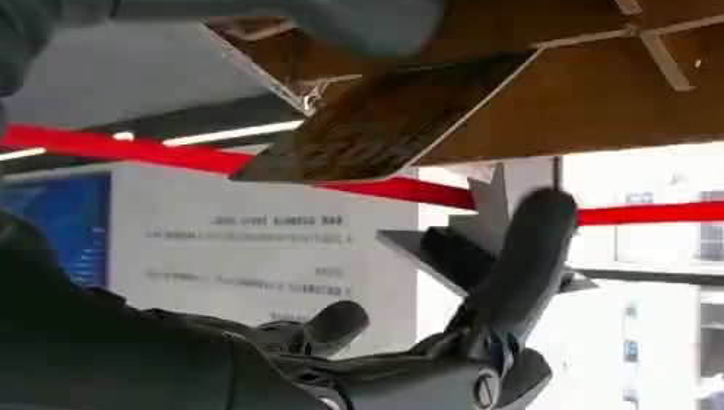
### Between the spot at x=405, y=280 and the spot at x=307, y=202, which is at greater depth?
spot at x=307, y=202

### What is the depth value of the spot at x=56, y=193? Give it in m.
6.24

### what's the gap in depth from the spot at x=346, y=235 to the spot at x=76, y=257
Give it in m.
2.27

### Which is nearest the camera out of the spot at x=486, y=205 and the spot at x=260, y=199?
spot at x=486, y=205

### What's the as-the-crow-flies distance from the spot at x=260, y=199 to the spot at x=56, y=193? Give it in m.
3.02

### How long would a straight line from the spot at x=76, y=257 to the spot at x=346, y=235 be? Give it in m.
3.33

